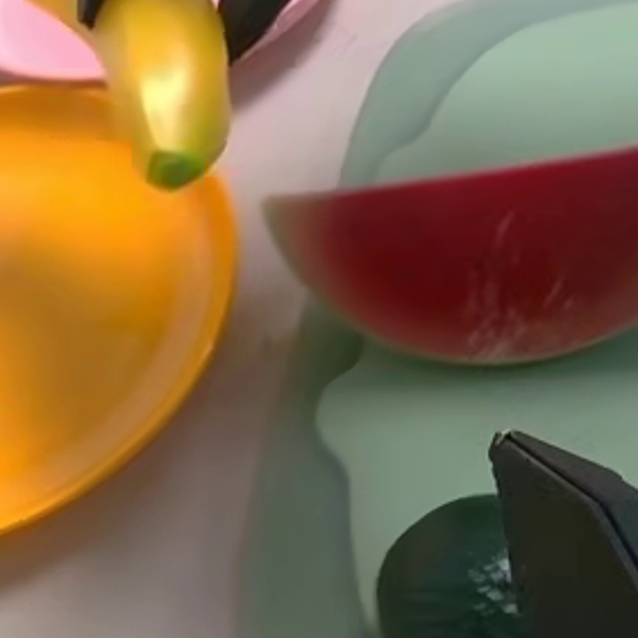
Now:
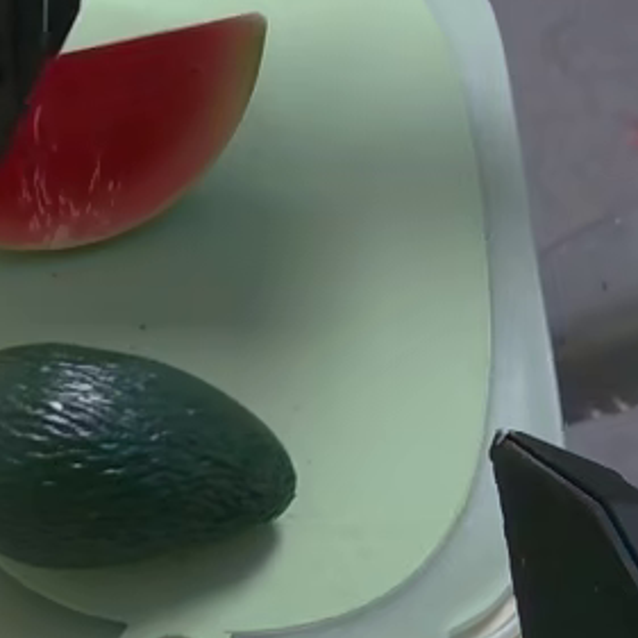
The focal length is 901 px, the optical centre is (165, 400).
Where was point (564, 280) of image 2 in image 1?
out of view
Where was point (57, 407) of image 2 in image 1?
hidden
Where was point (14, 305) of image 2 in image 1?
[443, 424]
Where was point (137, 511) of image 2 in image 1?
out of view
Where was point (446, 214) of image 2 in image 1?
out of view
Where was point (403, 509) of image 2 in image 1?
out of view
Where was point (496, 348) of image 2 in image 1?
out of view
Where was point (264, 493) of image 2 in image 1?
out of view
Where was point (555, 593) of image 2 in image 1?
on the gripper
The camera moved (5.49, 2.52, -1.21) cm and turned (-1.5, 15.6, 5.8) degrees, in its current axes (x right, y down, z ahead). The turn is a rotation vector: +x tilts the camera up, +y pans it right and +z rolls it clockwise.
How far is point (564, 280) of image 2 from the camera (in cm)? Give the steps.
In image 1: out of view, so can't triangulate
Depth ≈ 45.3 cm
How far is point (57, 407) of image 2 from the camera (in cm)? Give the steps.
In image 1: hidden, so can't triangulate
Depth ≈ 19.5 cm
